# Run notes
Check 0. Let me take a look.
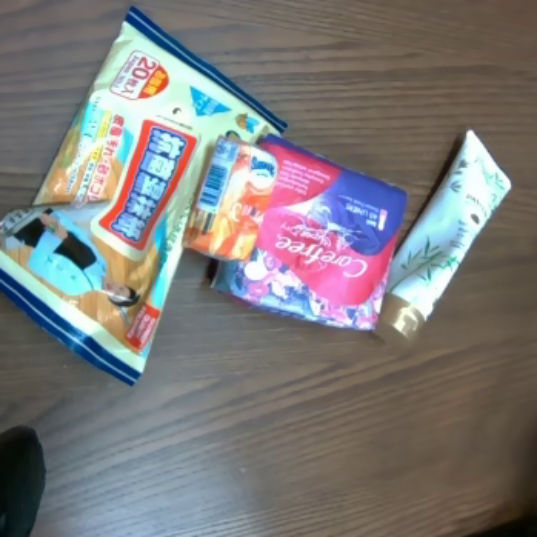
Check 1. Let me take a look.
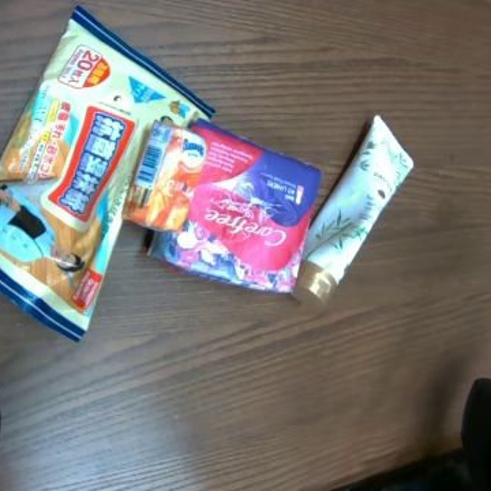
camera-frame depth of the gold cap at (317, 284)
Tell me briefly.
The depth of the gold cap at (317, 284) is 16.4 inches.

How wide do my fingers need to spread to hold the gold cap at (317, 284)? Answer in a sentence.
The width across the gold cap at (317, 284) works out to 1.4 inches.

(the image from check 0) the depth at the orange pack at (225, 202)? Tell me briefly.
The depth at the orange pack at (225, 202) is 12.3 inches.

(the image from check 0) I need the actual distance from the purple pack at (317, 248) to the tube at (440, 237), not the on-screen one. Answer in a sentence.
As the crow flies, the purple pack at (317, 248) to the tube at (440, 237) is 5.3 inches.

